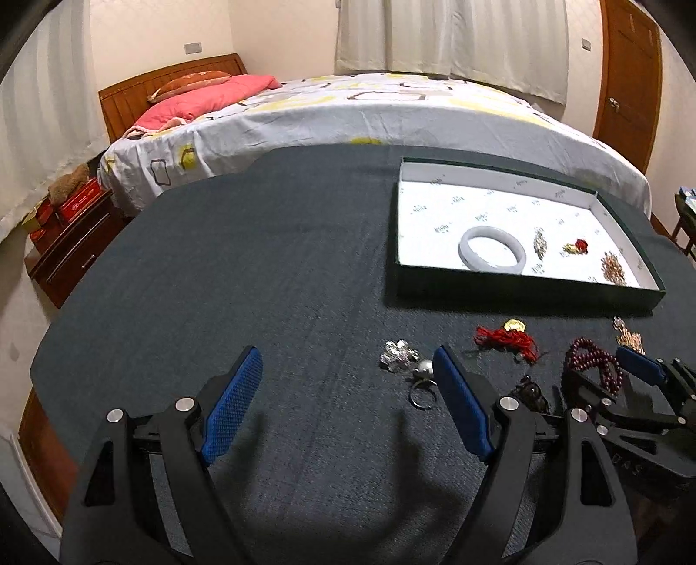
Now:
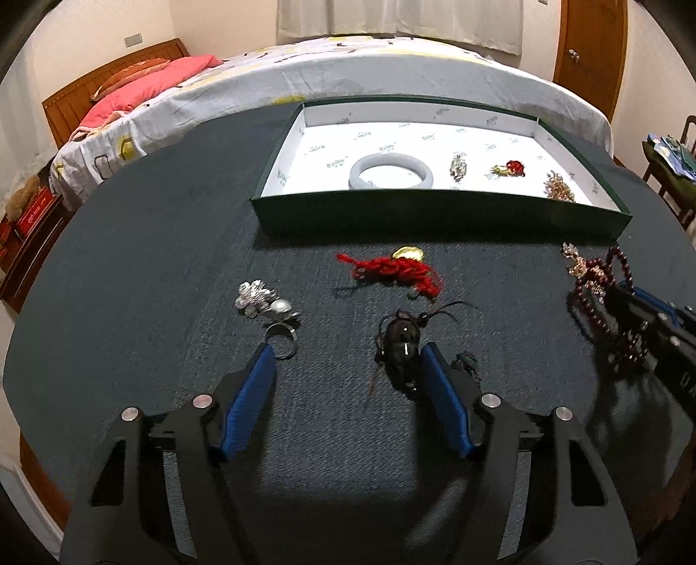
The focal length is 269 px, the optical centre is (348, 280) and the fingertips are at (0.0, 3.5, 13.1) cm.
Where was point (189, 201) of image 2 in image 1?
[296, 240]
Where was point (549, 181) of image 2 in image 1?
[605, 258]
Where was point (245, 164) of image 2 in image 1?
[347, 208]
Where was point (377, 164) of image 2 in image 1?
[478, 235]
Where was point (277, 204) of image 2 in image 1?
[418, 273]
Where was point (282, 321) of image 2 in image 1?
[429, 379]
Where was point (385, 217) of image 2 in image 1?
[496, 293]
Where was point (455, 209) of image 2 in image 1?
[549, 292]
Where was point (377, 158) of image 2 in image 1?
[479, 230]
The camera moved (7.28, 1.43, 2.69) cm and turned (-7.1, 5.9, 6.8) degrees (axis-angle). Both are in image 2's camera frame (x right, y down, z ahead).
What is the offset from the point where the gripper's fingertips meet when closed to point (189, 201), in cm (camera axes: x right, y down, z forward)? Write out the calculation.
Same point in image 1: (296, 240)
Lens distortion: too large to triangulate
Depth ≈ 22.7 cm
Right of the camera ≈ -16.0 cm
Down from the camera ≈ -7.9 cm
Offset = (right, down, depth) − fingertips = (-16.0, -7.9, 22.7) − (0.0, 3.5, 13.1) = (-16.0, -11.4, 9.6) cm
Would closing now pinch that exact spot? no
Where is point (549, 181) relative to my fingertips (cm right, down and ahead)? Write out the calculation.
Same point in image 1: (605, 258)
Lens distortion: too large to triangulate
Depth ≈ 20.5 cm
Right of the camera ≈ 20.7 cm
Down from the camera ≈ -10.3 cm
Offset = (right, down, depth) − fingertips = (20.7, -10.3, 20.5) − (0.0, 3.5, 13.1) = (20.7, -13.8, 7.4) cm
Would closing now pinch that exact spot? no
